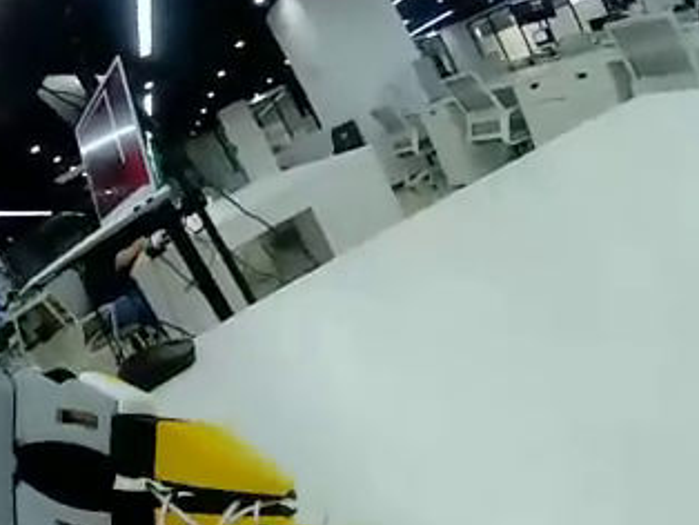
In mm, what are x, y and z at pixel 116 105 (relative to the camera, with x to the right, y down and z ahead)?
(-384, -283, 706)

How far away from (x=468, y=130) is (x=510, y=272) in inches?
125.37

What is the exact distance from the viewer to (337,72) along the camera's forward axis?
14.592 feet

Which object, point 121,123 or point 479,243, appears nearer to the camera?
point 479,243

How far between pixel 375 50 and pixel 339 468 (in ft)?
15.92

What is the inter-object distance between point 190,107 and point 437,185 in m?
3.23

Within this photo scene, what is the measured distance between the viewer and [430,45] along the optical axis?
5.46 m

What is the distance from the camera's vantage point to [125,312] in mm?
2540

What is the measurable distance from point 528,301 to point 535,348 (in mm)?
60

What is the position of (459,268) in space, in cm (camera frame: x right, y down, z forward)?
(10.0, 0.3, 41.9)

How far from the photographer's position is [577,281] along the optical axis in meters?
0.31

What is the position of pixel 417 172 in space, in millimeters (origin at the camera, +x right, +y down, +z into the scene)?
(659, -865, 4424)

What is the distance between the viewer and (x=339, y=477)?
0.22 meters

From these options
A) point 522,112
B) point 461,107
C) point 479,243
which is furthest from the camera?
point 461,107

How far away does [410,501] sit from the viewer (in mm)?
188

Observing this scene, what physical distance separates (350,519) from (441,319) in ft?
0.60

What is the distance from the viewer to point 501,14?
5.08 meters

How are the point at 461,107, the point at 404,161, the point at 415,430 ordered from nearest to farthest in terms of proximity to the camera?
1. the point at 415,430
2. the point at 461,107
3. the point at 404,161

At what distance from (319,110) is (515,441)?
5.11 meters

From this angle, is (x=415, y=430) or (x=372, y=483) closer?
(x=372, y=483)

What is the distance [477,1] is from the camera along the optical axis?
17.004 ft

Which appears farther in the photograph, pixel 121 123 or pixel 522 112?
pixel 522 112

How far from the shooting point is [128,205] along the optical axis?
0.77 m
